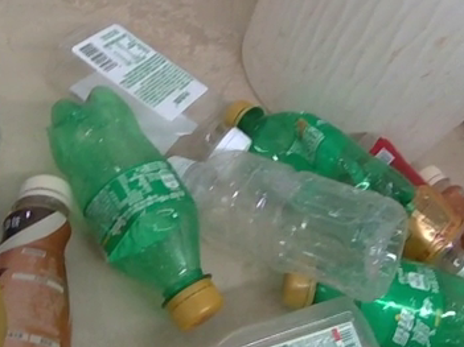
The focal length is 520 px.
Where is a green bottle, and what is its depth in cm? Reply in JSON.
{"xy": [139, 210], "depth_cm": 28.5}
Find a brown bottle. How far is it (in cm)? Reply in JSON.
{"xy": [27, 263], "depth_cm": 25.4}
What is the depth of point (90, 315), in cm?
29.5
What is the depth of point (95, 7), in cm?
47.7
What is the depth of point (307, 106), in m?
0.429
